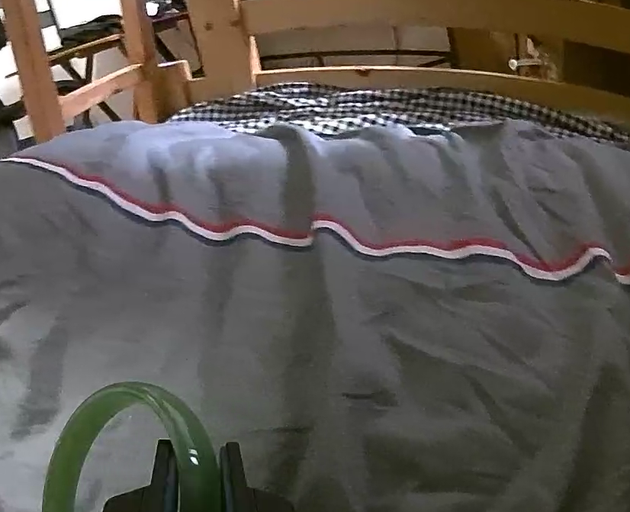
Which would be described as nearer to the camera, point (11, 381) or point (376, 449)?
point (376, 449)

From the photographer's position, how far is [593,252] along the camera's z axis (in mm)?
298

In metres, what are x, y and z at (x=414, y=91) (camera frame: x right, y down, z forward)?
(0.168, -0.265, 0.719)

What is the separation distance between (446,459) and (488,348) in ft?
0.242

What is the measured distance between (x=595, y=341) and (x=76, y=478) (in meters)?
0.273

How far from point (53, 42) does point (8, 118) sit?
1.433 metres

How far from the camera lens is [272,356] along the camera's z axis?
0.267 metres

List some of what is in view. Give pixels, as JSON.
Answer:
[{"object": "green jade bangle", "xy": [80, 455]}]

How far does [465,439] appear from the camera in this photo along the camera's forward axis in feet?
0.688

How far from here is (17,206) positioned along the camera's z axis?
0.331 m

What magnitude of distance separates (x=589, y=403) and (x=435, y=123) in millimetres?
441

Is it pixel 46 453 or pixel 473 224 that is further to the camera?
pixel 473 224

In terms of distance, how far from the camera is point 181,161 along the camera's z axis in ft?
1.503

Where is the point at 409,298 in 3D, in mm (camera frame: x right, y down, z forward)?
(59, 25, 289)

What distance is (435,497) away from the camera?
0.191 meters

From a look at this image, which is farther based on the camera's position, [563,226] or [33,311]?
[563,226]

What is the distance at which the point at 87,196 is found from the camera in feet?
1.222

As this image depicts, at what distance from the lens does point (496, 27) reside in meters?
0.633
